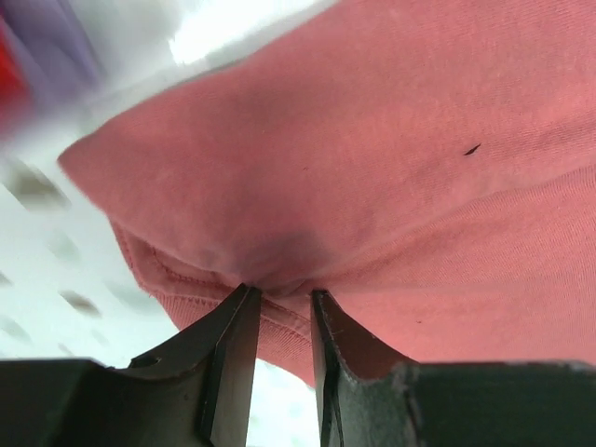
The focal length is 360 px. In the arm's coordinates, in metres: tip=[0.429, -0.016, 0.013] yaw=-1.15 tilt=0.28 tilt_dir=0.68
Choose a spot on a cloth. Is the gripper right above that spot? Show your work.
Cloth: at (323, 163)
Going straight down, the gripper lands at: (284, 285)
Offset right in the picture ≈ 0.013 m
Offset up in the picture ≈ 0.051 m
Picture right, in the arm's axes = (cos(yaw), sin(yaw)) = (cos(-1.15), sin(-1.15)) = (0.408, -0.913)
Picture up, in the arm's axes = (-sin(yaw), cos(yaw)) = (0.913, 0.408)
Move = offset right · picture right + offset up · picture up = 0.013 · (0.408, -0.913) + 0.051 · (0.913, 0.408) = (0.052, 0.009) m
Goal = tip + move = (0.429, -0.016) + (0.052, 0.009) = (0.481, -0.007) m
Length of the move = √(0.052² + 0.009²) = 0.053 m
Lined up (within 0.02 m)? 0.053 ≥ 0.02, so no
